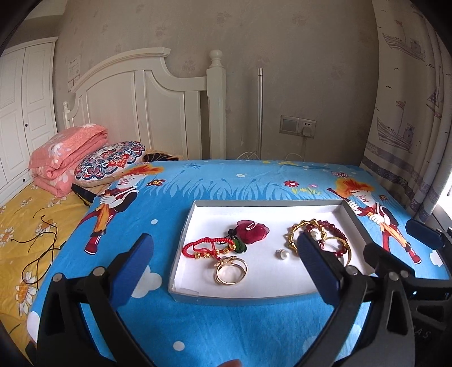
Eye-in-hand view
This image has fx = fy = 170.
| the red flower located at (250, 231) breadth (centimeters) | 5 |
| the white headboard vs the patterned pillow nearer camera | patterned pillow |
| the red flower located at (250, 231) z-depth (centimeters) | 25 |
